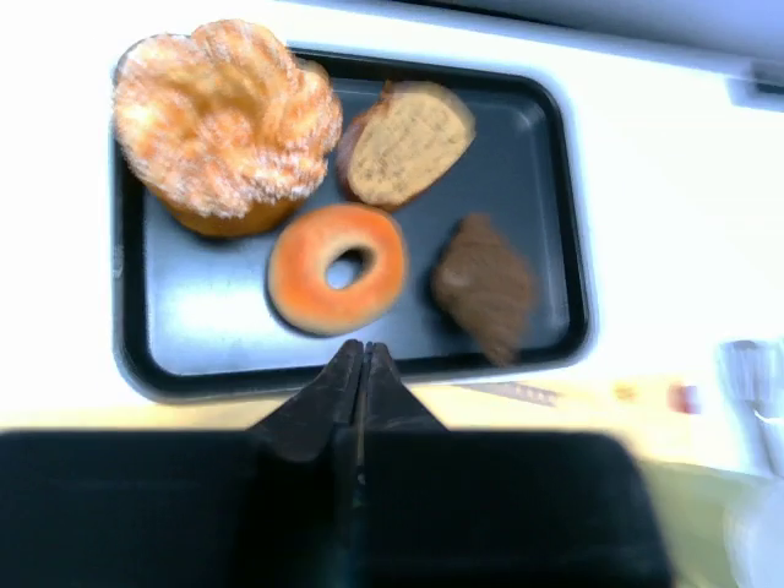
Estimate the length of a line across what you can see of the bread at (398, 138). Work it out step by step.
True size ≈ 7.3 cm
Opposite edges: (366, 110), (441, 177)
Apparent size = √((441 - 366)² + (177 - 110)²) = 101 px
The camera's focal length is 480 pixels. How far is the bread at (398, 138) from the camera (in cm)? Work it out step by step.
Distance = focal length × true size / apparent size = 480 × 7.3 / 101 = 34.7 cm
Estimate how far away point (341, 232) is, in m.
0.311
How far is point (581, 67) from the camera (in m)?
0.444
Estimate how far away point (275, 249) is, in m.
0.311
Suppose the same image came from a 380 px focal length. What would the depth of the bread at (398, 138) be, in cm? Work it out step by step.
Distance = focal length × true size / apparent size = 380 × 7.3 / 101 = 27.5 cm
